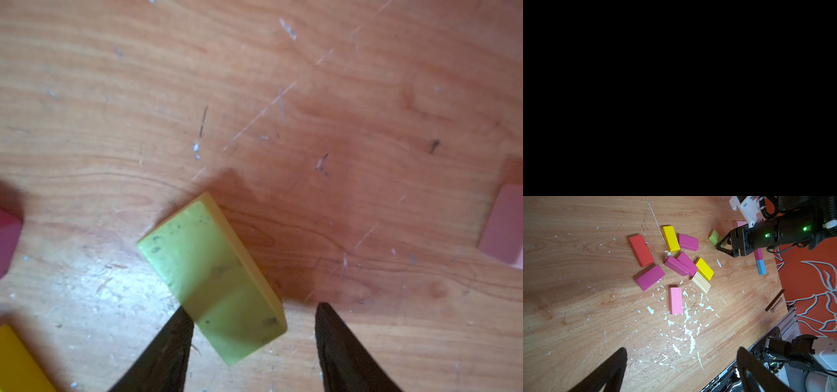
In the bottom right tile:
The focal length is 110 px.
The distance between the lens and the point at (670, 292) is 10.3 in.
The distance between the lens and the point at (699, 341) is 11.6 in.
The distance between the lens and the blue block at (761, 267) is 17.3 in.
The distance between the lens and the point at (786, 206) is 8.2 in.
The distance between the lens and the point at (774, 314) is 18.7 in.
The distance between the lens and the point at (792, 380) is 19.7 in.
